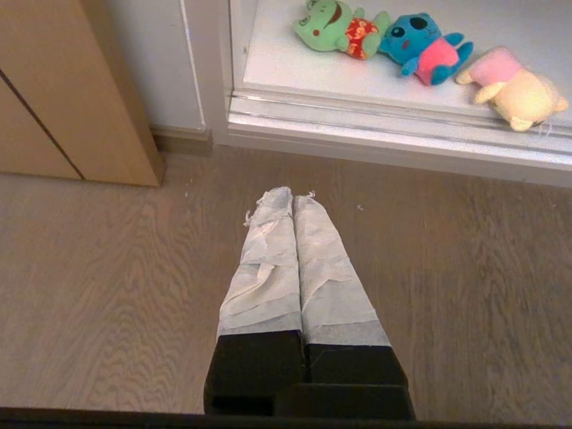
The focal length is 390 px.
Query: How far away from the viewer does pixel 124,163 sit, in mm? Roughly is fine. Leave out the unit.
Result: 709
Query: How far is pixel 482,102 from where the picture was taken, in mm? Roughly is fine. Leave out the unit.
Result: 842
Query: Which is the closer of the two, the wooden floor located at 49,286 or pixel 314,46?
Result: wooden floor located at 49,286
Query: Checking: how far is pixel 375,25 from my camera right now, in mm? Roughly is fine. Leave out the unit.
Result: 862
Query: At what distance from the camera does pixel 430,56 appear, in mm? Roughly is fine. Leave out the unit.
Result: 834
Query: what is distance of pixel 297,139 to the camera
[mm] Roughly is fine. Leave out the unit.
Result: 848
